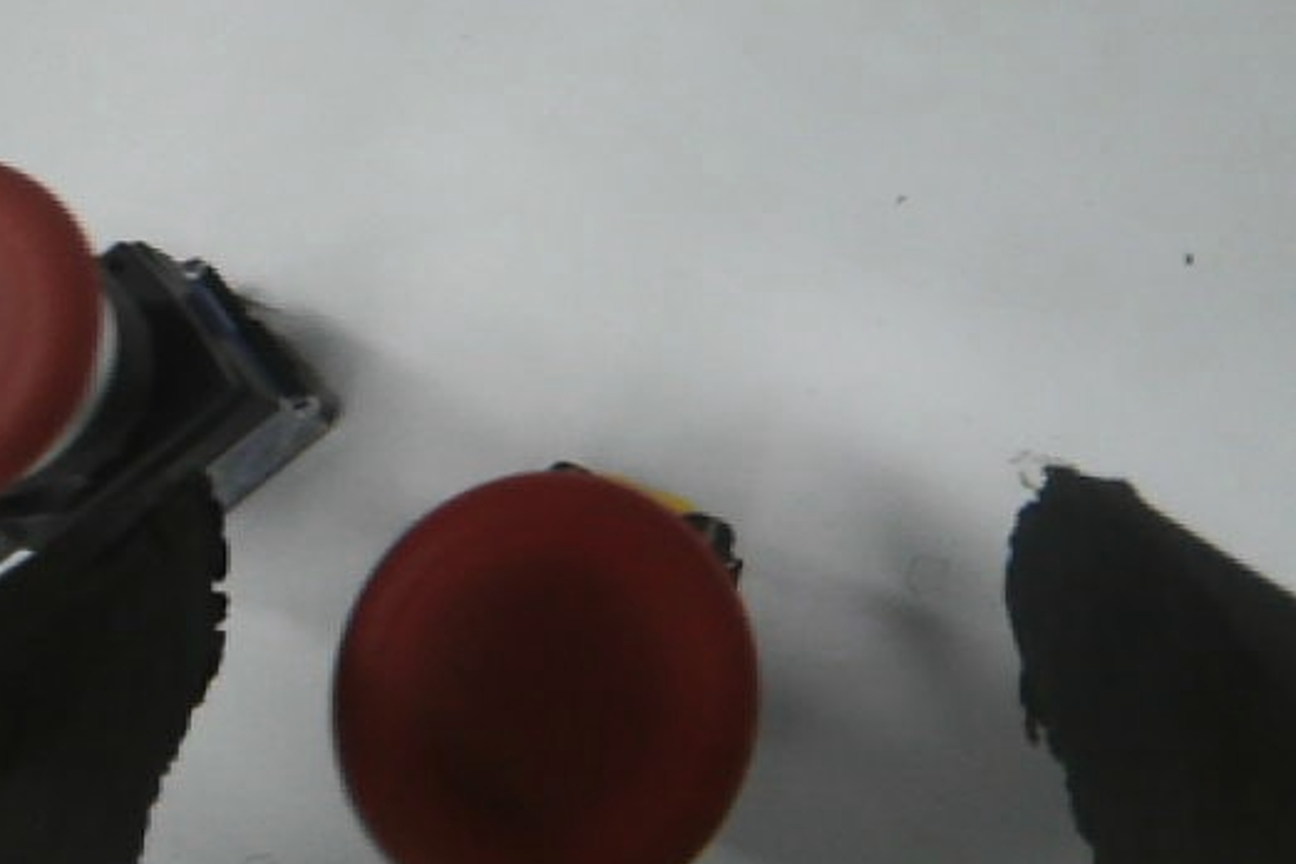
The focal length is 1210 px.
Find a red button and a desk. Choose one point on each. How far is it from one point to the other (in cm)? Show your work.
Red button: pixel (544, 693), depth ≈ 10.9 cm
Desk: pixel (698, 60), depth ≈ 20.5 cm
Offset in the image plane ≈ 7.6 cm
Depth offset = 20.5 - 10.9 = 9.6 cm
Straight-line distance = sqrt(offset in the image plane^2 + depth offset^2) = sqrt(7.6^2 + 9.6^2) = 12.2 cm
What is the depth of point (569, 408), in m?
0.19
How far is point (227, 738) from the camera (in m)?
0.18
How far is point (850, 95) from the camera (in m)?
0.20
